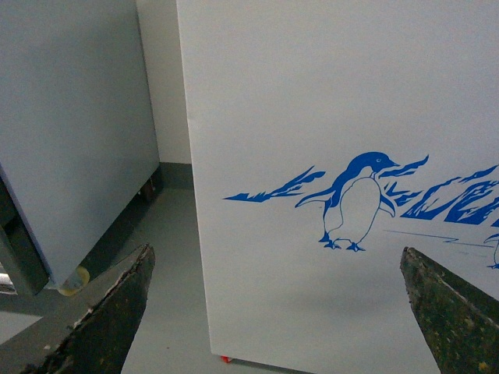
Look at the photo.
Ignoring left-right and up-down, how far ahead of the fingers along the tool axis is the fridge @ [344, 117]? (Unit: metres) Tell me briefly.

That'd be 0.217 meters.

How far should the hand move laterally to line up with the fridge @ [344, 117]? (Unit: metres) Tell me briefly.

From here, 0.083 meters to the right.

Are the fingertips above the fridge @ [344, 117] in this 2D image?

No.

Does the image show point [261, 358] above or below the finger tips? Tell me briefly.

In the image, point [261, 358] is below the finger tips.

